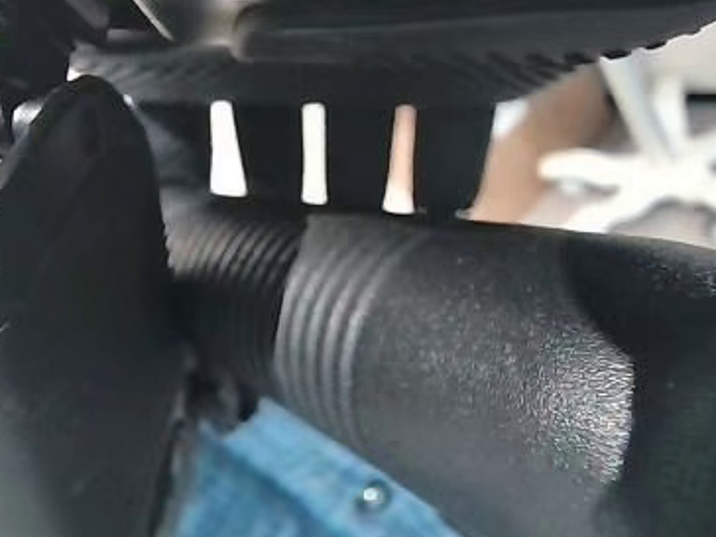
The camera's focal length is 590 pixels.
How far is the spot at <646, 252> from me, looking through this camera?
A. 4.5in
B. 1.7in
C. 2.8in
C
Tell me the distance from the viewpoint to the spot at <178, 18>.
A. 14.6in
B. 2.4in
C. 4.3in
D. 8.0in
B
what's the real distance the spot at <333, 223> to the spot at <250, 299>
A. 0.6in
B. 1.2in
A
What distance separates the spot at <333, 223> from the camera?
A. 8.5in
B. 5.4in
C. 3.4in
C
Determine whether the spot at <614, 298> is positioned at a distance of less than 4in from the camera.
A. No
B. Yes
B
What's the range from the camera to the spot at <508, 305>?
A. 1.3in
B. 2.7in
B
